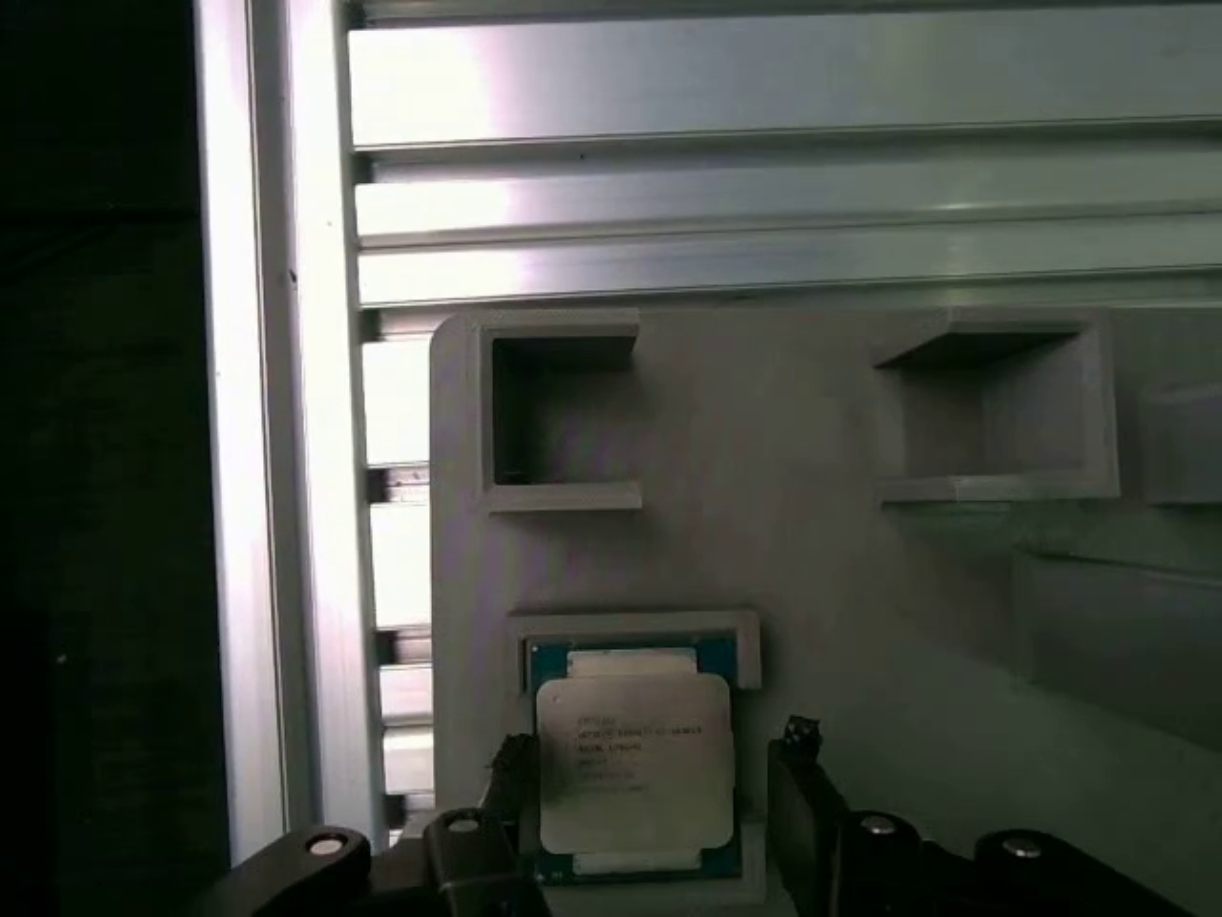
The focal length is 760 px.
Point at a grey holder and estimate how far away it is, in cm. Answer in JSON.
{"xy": [999, 405], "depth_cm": 17.7}
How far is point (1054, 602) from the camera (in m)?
0.172
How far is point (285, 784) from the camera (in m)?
0.183
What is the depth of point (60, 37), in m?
1.012
